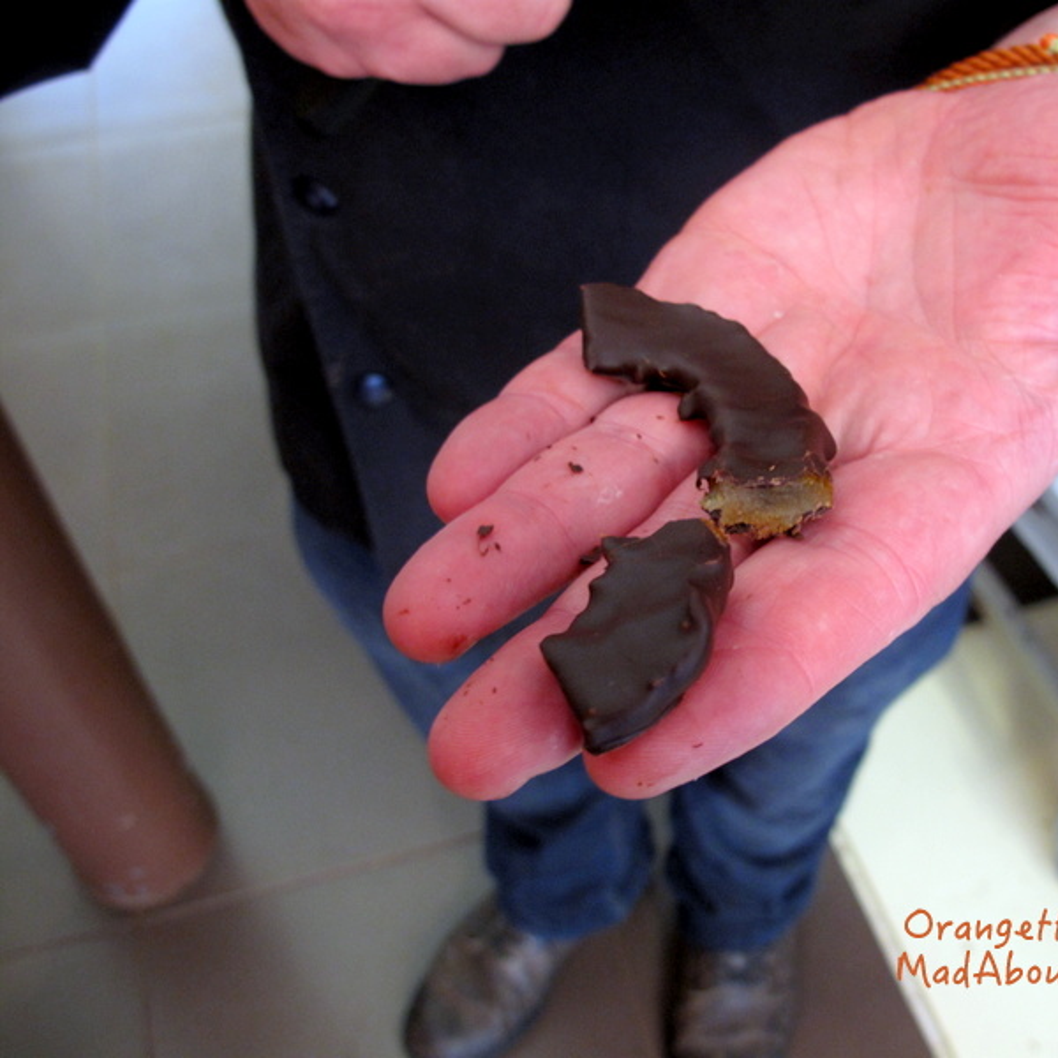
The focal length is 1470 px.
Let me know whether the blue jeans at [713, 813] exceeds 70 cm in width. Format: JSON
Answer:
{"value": false}
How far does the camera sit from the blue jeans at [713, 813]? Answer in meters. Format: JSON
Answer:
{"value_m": 0.95}
